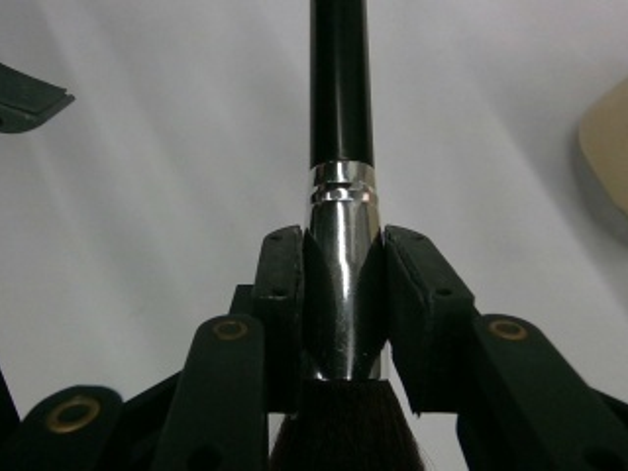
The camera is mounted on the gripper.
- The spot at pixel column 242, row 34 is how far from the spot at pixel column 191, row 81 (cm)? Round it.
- ~4 cm
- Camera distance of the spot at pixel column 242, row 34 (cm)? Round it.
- ~22 cm
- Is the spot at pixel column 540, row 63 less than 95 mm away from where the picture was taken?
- no
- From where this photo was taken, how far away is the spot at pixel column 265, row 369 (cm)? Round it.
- ~6 cm
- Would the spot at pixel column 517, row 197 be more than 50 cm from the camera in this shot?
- no
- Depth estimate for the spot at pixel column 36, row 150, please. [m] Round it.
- ~0.21 m
